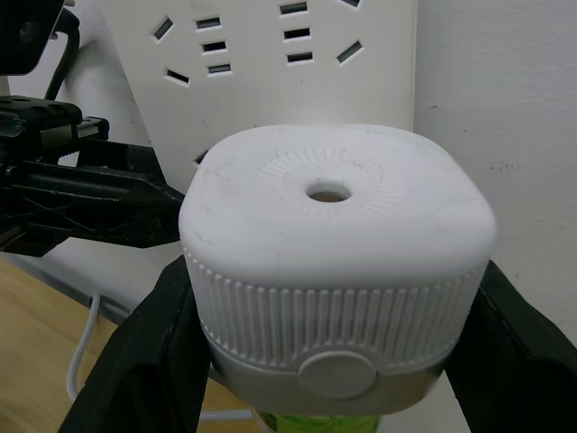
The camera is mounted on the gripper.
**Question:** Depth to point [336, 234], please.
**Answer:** Around 5.7 cm.

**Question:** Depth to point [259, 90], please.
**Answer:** Around 10.2 cm.

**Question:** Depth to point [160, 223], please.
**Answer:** Around 12.3 cm.

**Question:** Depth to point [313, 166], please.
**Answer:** Around 7.4 cm.

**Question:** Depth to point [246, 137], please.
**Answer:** Around 8.2 cm.

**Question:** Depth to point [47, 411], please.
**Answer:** Around 28.0 cm.

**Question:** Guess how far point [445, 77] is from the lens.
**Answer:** Looks like 12.2 cm.

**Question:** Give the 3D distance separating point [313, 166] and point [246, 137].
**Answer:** Around 1.8 cm, point to point.

